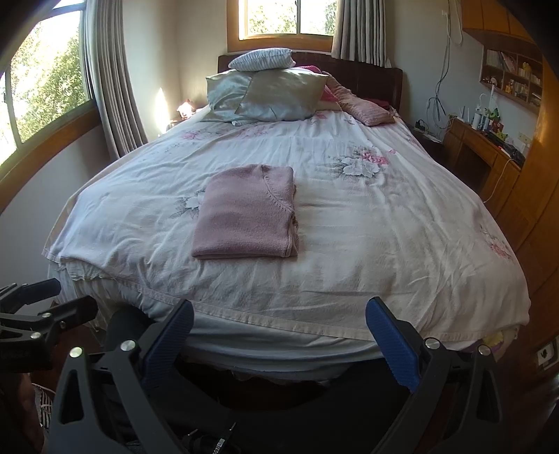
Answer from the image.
Planning a pinch grasp on the pink knit sweater: how wide is it?
=> ~20.7 cm.
Can you tell how far the pink knit sweater is from the camera?
=> ~44.2 cm.
Roughly how far is the white floral bedspread near <389, 226> from the pink knit sweater near <247, 215> in the actual scene?
=> ~33.4 cm.
